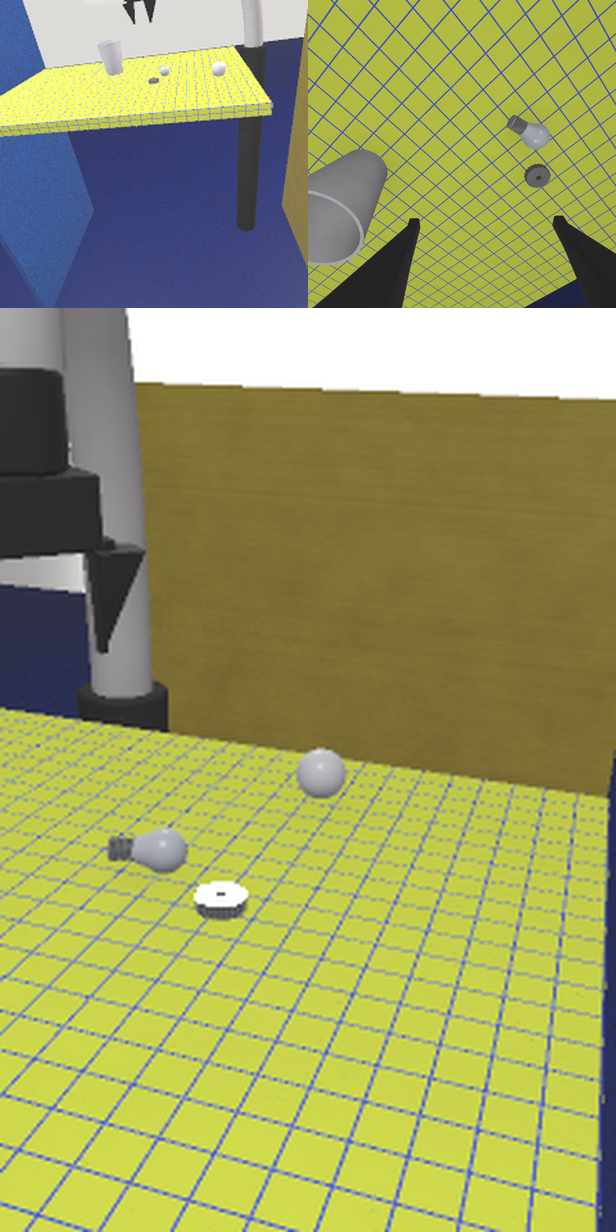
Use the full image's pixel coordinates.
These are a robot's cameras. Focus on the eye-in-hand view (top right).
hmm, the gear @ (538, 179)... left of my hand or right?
Right, no doubt.
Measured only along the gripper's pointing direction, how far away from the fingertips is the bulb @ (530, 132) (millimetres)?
The bulb @ (530, 132) is 128 mm ahead.
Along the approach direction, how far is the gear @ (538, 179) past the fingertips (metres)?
About 0.145 m along the axis.
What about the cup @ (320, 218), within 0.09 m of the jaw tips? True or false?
False.
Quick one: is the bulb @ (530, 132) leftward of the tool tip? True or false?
False.
